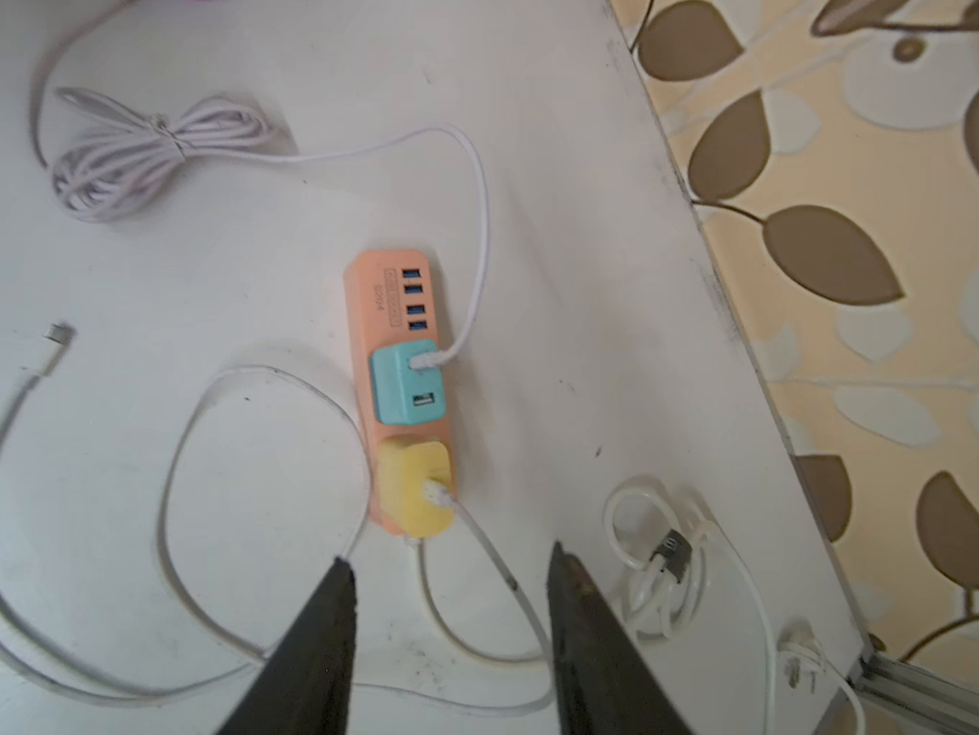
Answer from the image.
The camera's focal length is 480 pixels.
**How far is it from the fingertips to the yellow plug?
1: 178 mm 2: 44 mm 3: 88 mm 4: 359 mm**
1

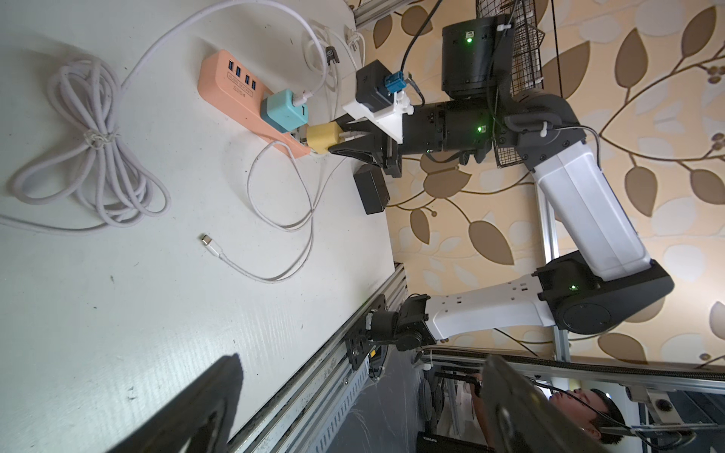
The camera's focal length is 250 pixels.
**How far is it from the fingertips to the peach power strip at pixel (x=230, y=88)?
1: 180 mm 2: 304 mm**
2

